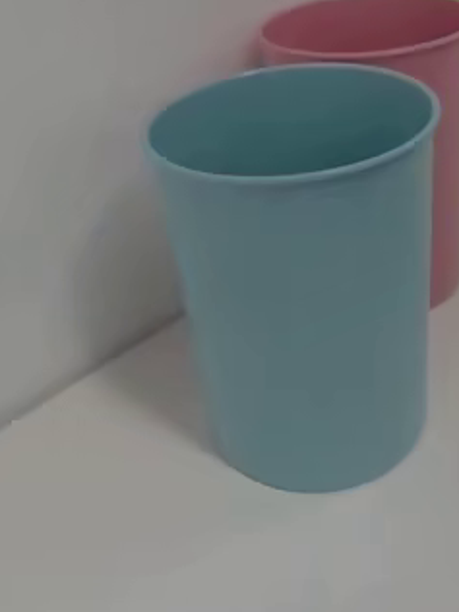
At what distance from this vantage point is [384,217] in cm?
38.2

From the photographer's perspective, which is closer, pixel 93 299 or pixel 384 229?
pixel 384 229

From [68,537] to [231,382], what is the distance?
5.77 inches

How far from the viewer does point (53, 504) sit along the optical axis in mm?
515

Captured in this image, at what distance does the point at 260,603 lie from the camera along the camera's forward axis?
0.435 m

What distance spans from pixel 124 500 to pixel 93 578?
0.056 meters

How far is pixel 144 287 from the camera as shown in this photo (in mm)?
625

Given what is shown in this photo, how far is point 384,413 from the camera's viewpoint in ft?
1.520

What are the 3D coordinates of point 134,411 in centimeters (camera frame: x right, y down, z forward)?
(-6.9, 7.7, 57.4)

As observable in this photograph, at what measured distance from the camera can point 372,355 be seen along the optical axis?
0.433 m

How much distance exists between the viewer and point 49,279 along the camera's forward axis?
563 millimetres

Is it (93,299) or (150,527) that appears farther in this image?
(93,299)

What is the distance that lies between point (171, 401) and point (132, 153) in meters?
0.188

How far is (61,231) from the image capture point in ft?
1.814

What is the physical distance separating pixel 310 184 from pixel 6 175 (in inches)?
9.64

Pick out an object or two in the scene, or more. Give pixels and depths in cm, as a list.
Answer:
- light blue bin (303, 293): 39.5 cm

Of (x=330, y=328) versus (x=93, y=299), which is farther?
(x=93, y=299)

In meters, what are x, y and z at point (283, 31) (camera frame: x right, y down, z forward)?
(0.044, -0.221, 0.595)
